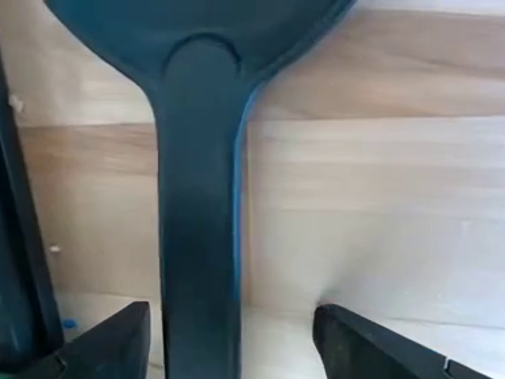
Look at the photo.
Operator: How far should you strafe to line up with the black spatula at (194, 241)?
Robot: About 0.4 inches left.
